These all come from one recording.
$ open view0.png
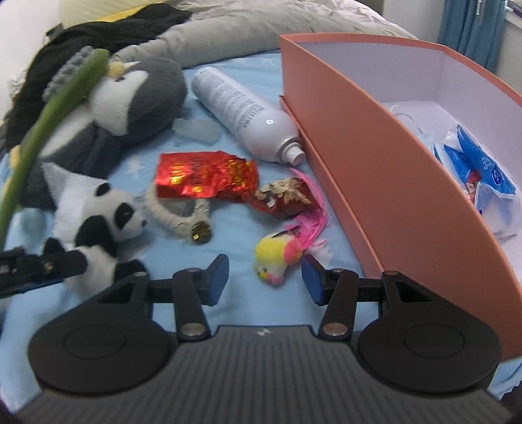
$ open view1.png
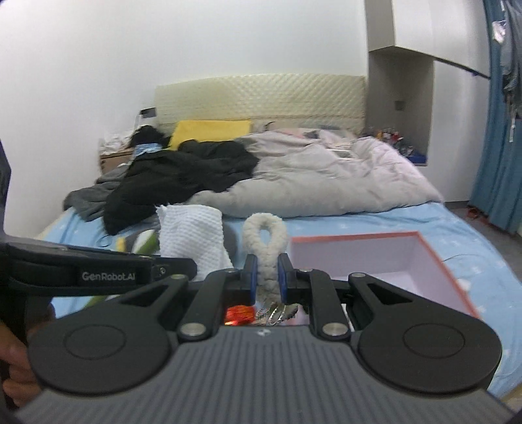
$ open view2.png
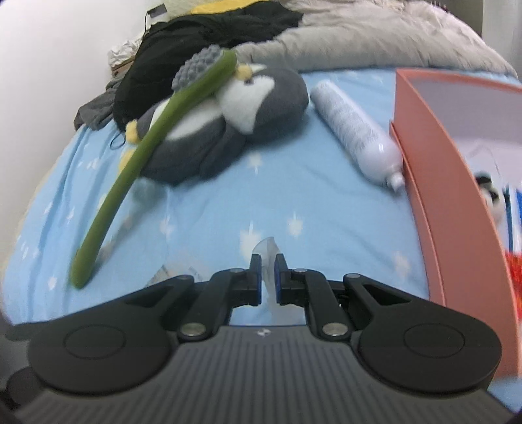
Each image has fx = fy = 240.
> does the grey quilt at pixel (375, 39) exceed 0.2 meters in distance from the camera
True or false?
True.
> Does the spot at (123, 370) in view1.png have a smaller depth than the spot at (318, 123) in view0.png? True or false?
True.
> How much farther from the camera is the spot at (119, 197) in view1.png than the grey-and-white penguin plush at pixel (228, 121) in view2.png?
0.378 meters.
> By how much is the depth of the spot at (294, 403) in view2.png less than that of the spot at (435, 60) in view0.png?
0.247 meters.
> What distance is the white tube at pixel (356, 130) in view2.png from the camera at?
Approximately 0.294 meters.
